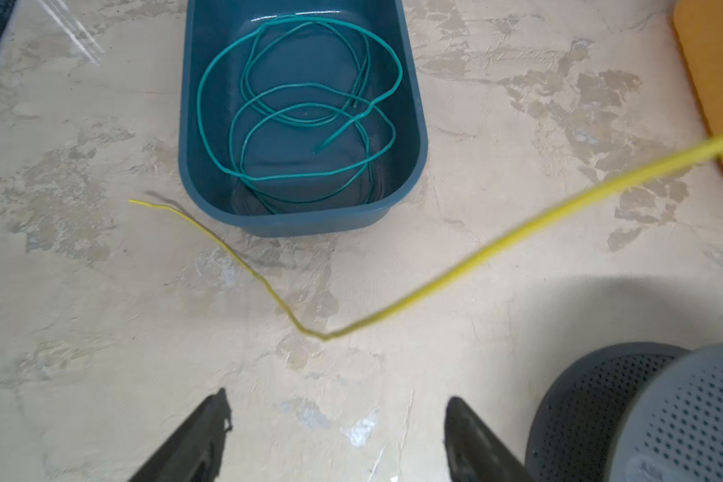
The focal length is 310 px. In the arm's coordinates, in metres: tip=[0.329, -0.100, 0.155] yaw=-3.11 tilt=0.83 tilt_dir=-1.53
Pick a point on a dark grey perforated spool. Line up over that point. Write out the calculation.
Dark grey perforated spool: pixel (702, 427)
Spot straight below the gripper: (334, 387)
Gap right in the image ≈ 0.180 m
Gap up in the image ≈ -0.015 m
Image right, in the arm's axes = (cos(yaw), sin(yaw)) = (cos(-3.11), sin(-3.11)) = (-1.000, -0.032)
Image up, in the arm's axes = (-sin(yaw), cos(yaw)) = (0.032, -1.000)
Move = gap right × image right + gap up × image up = 0.180 × (-1.000, -0.032) + (-0.015) × (0.032, -1.000) = (-0.180, 0.009) m
Target = tip + move = (0.329, -0.100) + (-0.180, 0.009) = (0.149, -0.091) m
Distance to move = √((-0.180)² + 0.009²) = 0.180 m
Already lined up (within 0.02 m)? 0.180 ≥ 0.02, so no
